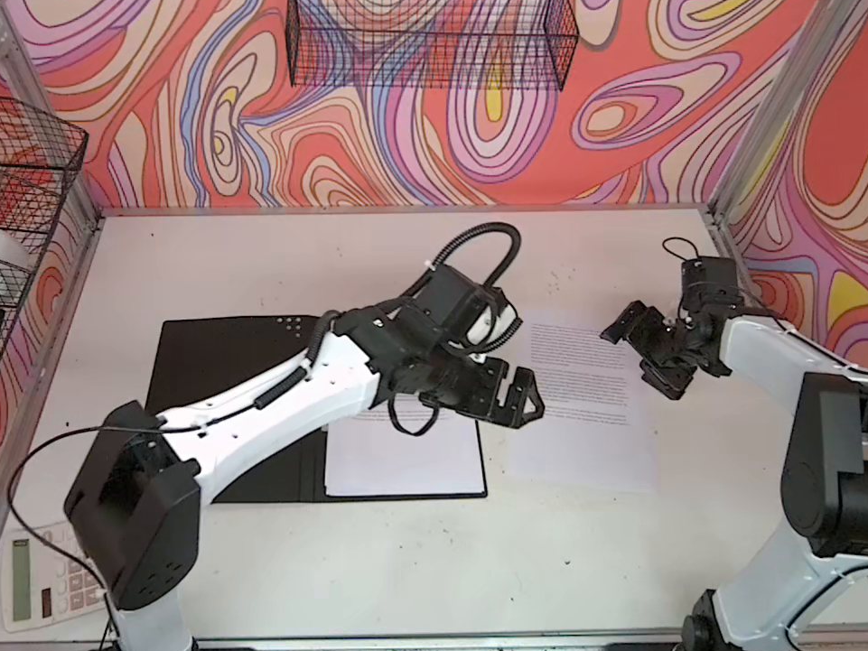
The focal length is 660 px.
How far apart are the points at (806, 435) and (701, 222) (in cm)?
79.9
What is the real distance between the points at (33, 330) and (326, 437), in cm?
52.6
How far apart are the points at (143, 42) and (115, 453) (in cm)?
75.5
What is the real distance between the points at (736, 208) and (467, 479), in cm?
77.3
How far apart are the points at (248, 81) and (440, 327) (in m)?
0.638
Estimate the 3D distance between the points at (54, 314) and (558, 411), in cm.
84.9
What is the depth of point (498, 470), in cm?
91.8
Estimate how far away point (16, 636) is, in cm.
76.7
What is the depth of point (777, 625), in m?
0.601
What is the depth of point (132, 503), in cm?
48.3
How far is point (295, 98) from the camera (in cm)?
110.7
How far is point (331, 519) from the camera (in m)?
0.879
